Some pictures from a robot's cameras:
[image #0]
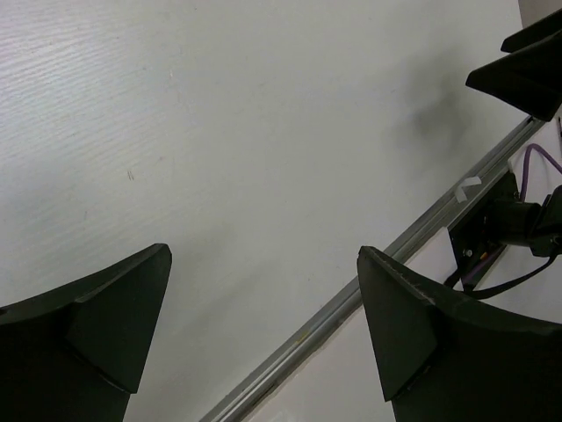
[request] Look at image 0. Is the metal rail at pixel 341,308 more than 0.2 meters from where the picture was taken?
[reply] Yep.
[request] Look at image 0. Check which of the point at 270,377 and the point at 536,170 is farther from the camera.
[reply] Farther: the point at 536,170
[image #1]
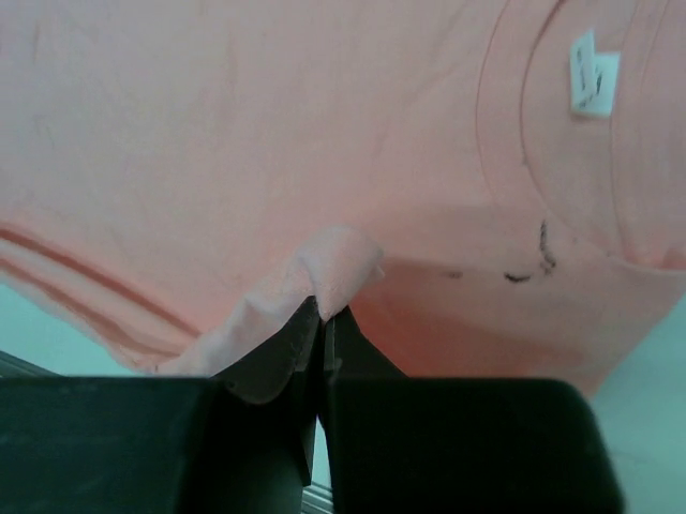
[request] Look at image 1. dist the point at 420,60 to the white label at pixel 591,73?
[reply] approx 0.080 meters
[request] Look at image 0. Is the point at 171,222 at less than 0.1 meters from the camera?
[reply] Nope.
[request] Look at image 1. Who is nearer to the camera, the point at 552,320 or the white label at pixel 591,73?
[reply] The nearer one is the white label at pixel 591,73.
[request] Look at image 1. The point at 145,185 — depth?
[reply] 0.308 meters or so.
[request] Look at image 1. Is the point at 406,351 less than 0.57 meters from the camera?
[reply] Yep.
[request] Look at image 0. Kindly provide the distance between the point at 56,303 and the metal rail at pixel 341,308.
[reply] About 0.318 meters apart.
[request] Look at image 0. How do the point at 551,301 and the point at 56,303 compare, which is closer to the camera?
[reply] The point at 56,303 is the nearer one.
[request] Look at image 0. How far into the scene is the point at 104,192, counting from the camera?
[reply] 0.235 meters or so.
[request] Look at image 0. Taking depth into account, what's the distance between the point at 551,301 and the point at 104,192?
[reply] My estimate is 0.830 meters.
